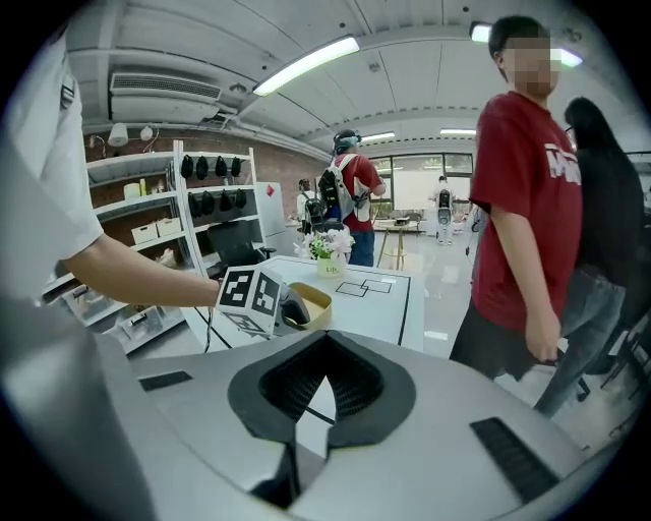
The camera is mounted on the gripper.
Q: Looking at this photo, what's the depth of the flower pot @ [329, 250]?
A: About 0.55 m.
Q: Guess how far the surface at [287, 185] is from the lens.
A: About 3.53 m.
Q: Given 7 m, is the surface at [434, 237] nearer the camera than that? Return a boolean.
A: True
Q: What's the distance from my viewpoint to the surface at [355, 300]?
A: About 0.45 m.
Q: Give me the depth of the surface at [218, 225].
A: About 1.58 m.
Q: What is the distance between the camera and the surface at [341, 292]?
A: About 0.50 m.
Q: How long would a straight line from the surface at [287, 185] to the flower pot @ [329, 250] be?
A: About 3.57 m.
